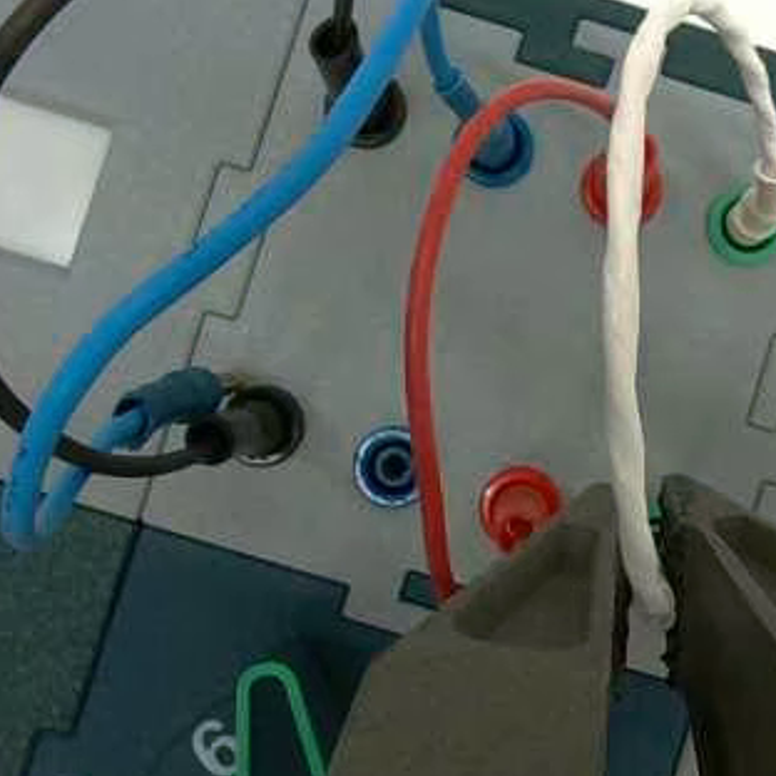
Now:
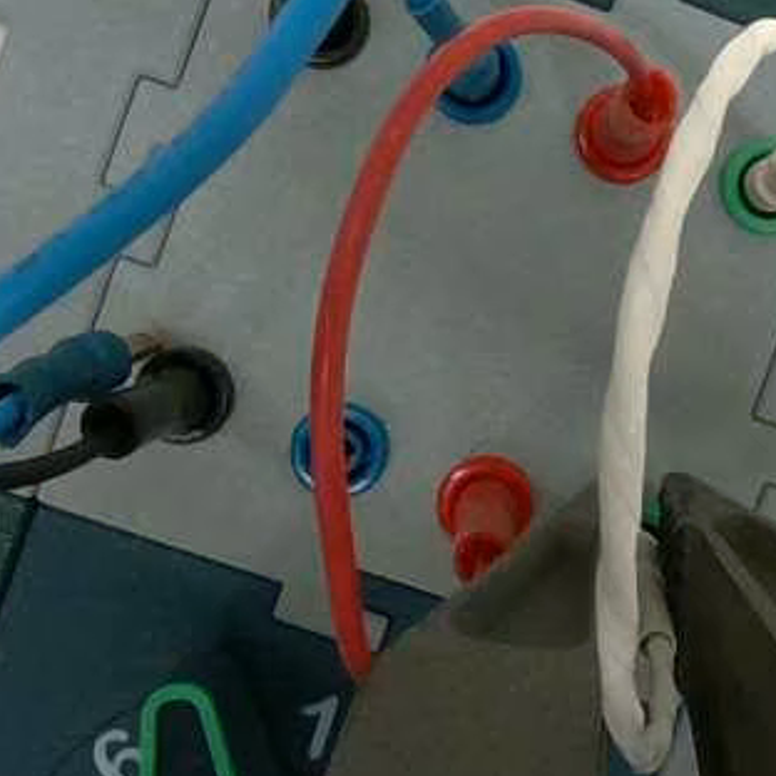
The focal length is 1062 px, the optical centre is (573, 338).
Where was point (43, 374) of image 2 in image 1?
[159, 395]
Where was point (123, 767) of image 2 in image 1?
[218, 752]
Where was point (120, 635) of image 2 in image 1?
[213, 636]
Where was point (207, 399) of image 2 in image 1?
[283, 425]
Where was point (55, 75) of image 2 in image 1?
[152, 167]
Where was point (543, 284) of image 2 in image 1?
[561, 318]
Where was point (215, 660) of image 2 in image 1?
[292, 655]
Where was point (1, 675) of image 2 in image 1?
[113, 674]
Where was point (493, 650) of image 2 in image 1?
on the gripper
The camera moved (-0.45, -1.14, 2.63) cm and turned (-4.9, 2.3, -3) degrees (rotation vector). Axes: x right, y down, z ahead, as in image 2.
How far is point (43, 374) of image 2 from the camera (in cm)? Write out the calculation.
In image 1: (159, 395)
Lens distortion: small
Corrected for the turn = (159, 395) rotated by (4.9, -2.3, 3) degrees = (109, 281)
Disparity in y = 281 - 374 = -93 px
Pixels from centre = 281 - 338 = -57 px
Depth = (focal length · move down - pixels from centre · move ahead) / disparity = (1062 · (-1.14) - (-57) · 2.63) / (-93) = (-1210.68 - (-149.91)) / (-93) = -1060.77 / (-93) = 11.4 cm
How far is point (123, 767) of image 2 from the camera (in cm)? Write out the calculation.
In image 1: (218, 752)
Lens distortion: small
Corrected for the turn = (218, 752) rotated by (4.9, -2.3, 3) degrees = (162, 636)
Disparity in y = 636 - 767 = -131 px
Pixels from centre = 636 - 338 = 298 px
Depth = (focal length · move down - pixels from centre · move ahead) / disparity = (1062 · (-1.14) - 298 · 2.63) / (-131) = (-1210.68 - 783.74) / (-131) = -1994.42 / (-131) = 15.2 cm
